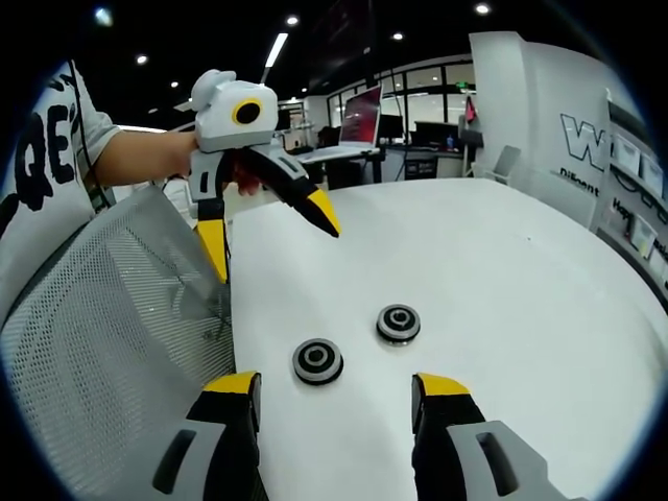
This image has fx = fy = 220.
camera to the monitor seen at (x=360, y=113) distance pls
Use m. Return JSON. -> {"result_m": 0.680}
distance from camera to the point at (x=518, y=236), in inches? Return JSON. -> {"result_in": 14.6}
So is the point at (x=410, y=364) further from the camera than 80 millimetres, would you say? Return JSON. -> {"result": true}
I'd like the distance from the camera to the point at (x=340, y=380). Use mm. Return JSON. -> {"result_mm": 173}
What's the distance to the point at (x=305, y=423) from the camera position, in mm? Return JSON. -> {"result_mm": 141}
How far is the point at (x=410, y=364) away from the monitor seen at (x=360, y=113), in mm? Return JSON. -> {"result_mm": 835}
